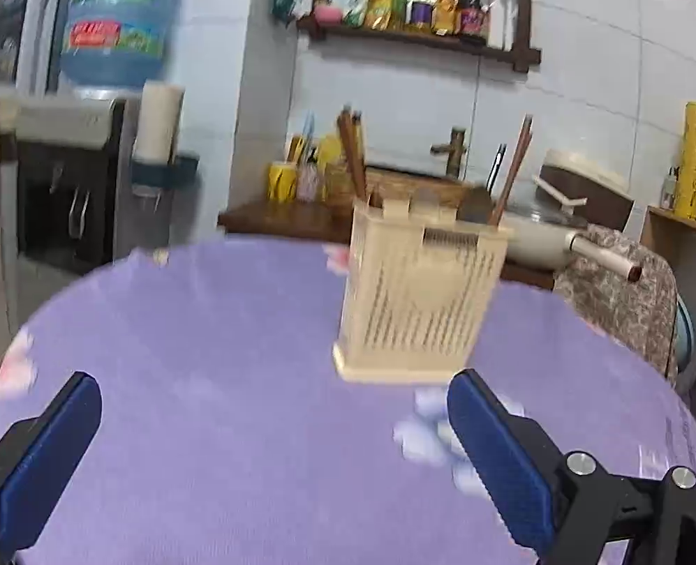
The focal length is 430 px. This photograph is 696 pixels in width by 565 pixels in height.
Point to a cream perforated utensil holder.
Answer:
[416,297]

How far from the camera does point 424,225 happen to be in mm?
345

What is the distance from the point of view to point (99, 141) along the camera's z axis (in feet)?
2.350

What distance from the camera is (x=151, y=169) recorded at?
2.597ft

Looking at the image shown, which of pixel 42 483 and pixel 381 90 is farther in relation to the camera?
pixel 381 90

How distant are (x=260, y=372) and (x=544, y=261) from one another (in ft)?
2.419

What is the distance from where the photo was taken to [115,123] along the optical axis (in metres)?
0.719

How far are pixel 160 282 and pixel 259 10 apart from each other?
799 millimetres

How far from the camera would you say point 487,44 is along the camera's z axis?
3.534 ft

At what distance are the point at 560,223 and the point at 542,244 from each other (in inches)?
2.49

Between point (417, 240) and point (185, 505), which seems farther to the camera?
point (417, 240)

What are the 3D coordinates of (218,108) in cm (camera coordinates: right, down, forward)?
(-30.6, -42.2, 94.5)

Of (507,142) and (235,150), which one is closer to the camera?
(235,150)

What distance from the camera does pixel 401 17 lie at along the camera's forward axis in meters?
1.098

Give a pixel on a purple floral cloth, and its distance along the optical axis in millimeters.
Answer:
(246,467), 257 millimeters

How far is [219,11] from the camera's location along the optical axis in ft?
2.842

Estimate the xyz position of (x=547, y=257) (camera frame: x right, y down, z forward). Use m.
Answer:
(0.442, -0.048, 0.873)

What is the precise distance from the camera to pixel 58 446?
0.076 meters

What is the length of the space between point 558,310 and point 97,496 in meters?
0.641
